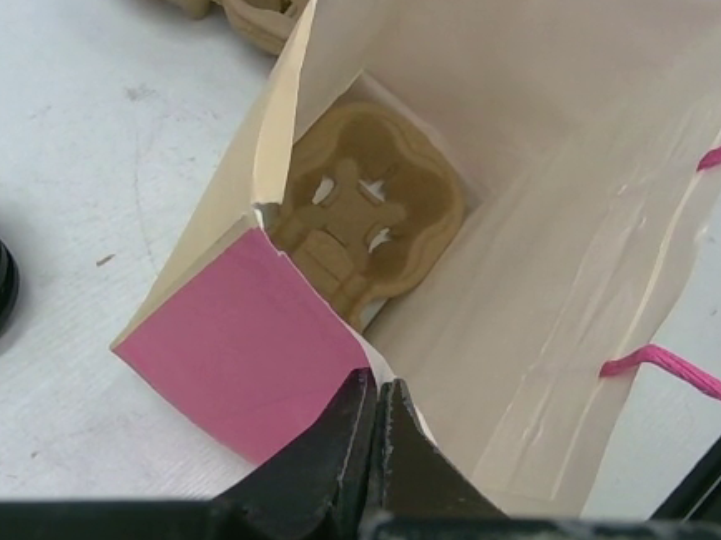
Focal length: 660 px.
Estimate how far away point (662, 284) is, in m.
0.198
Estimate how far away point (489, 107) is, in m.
0.352
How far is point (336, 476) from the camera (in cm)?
8.7
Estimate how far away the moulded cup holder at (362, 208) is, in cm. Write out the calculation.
Physical span ≈ 10.7 cm
Edge pixels: (302, 137), (426, 274)
Apparent span = √((426 - 302)² + (274 - 137)²) = 185 px
Depth = focal length · physical span / apparent span = 660 · 10.7 / 185 = 38.2 cm
